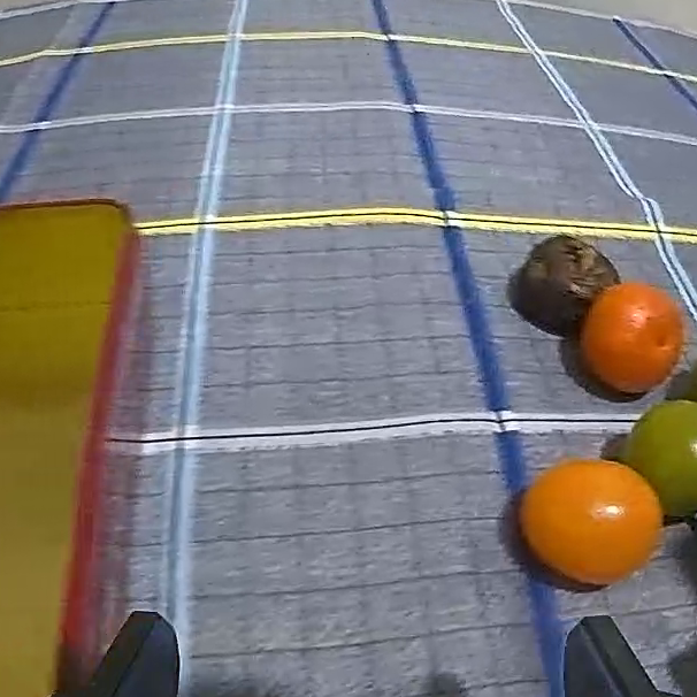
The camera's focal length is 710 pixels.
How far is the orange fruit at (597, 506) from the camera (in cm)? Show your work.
True size: about 3.4 cm
Endpoints: (560, 573), (622, 464)
Size in pixels = sqrt((622 - 560)^2 + (573 - 464)^2) = 125 px
Depth = focal length * true size / size in pixels = 710 * 3.4 / 125 = 19.3 cm
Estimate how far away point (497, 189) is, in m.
0.31
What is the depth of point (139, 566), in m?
0.19
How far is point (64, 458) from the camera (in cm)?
20.7
